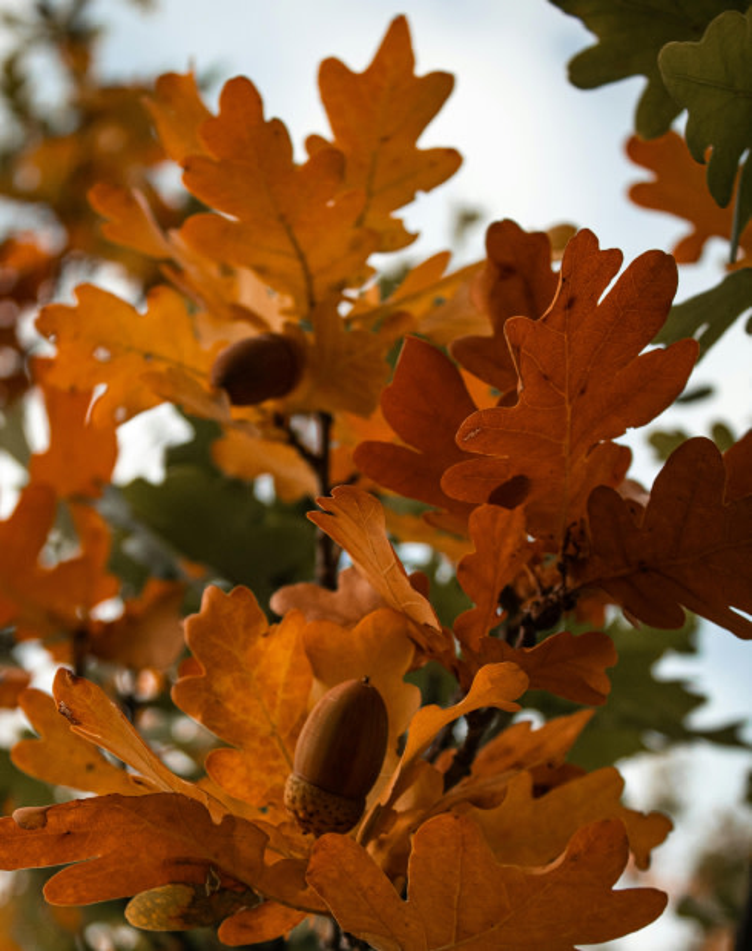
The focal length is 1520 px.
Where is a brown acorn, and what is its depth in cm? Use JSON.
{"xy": [338, 758], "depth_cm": 30.2}
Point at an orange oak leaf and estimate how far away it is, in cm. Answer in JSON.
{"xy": [577, 390], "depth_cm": 29.4}
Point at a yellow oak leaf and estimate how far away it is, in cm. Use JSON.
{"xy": [246, 694], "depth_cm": 32.4}
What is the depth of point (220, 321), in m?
0.403
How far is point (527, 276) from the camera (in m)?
0.330
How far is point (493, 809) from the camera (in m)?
0.318
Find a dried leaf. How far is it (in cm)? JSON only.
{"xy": [484, 893], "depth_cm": 27.6}
